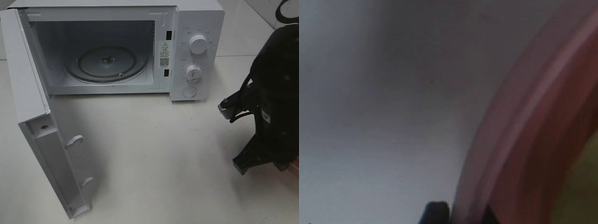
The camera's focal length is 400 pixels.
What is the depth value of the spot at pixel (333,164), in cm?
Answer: Depth: 18.5 centimeters.
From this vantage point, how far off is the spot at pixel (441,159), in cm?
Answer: It's 20.4 centimeters away.
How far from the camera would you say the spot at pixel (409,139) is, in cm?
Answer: Close to 19.3 centimeters.
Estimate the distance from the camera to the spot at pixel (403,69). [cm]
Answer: Somewhere near 17.9 centimeters.
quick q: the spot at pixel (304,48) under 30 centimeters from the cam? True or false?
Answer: true
